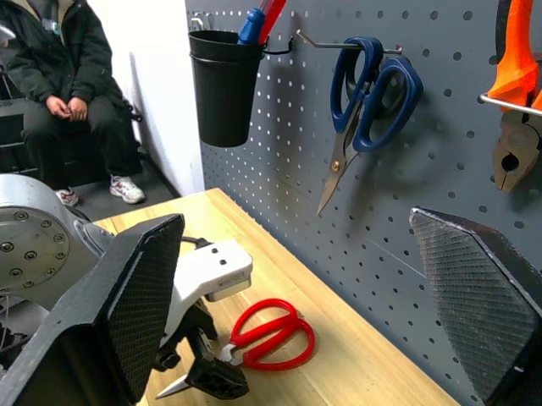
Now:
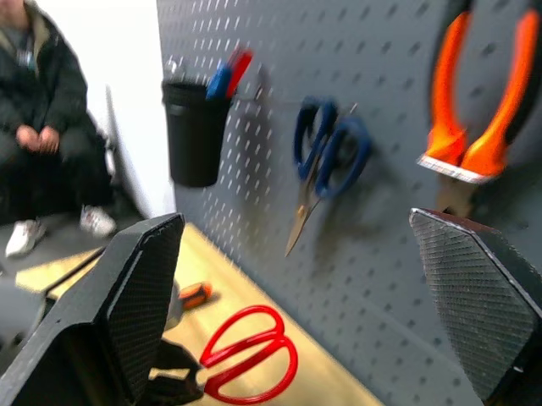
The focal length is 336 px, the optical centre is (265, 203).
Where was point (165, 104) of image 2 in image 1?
[192, 61]
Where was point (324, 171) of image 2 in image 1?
[363, 122]
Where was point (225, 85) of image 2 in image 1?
[257, 32]
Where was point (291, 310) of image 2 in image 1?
[322, 273]
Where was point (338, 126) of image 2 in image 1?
[382, 70]
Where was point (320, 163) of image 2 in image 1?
[360, 114]
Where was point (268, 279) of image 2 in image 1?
[299, 242]
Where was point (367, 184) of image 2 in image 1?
[411, 136]
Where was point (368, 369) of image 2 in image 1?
[403, 331]
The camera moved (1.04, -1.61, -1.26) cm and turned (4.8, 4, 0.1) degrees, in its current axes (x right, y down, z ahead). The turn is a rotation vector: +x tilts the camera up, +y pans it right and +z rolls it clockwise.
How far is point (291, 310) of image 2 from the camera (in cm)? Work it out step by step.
In image 1: (322, 273)
Lens distortion: small
Corrected for the turn = (322, 273) rotated by (-4.8, -4, -0.1) degrees = (299, 302)
Disparity in x = 299 - 291 = 8 px, too small to triangulate
Estimated depth ~ 48.3 cm
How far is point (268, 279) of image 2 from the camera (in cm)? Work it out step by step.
In image 1: (299, 242)
Lens distortion: small
Corrected for the turn = (299, 242) rotated by (-4.8, -4, -0.1) degrees = (276, 271)
Disparity in x = 276 - 268 = 8 px, too small to triangulate
Estimated depth ~ 51.4 cm
